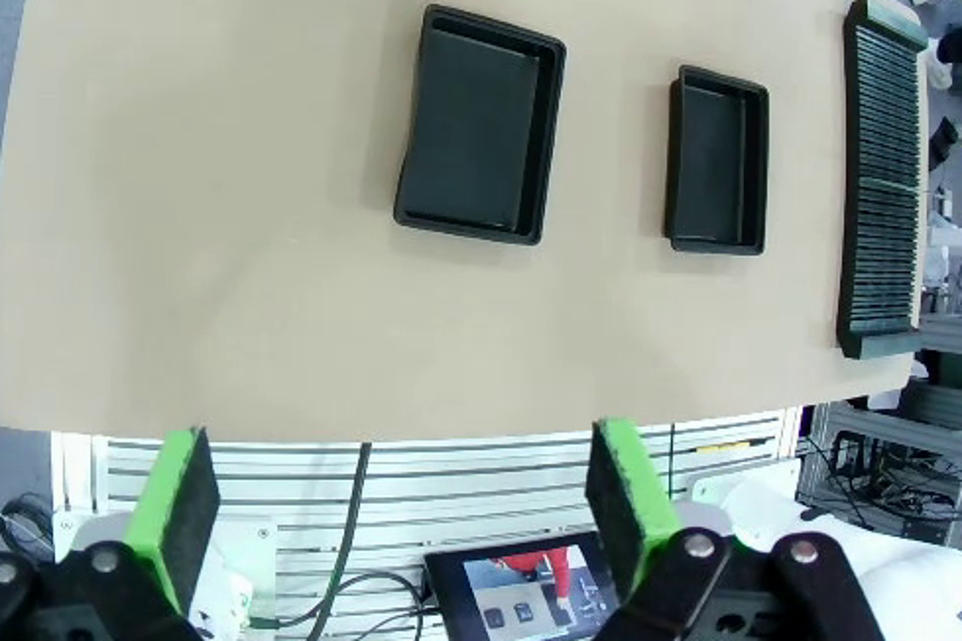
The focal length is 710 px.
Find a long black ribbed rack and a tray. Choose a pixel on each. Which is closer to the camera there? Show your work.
Long black ribbed rack: at (884, 44), depth ≈ 81.5 cm
Tray: at (486, 77), depth ≈ 62.8 cm
Compare the depths: 62.8 < 81.5
Answer: tray
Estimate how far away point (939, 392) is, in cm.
160.6
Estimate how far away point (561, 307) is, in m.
0.663
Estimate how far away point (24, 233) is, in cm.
50.0
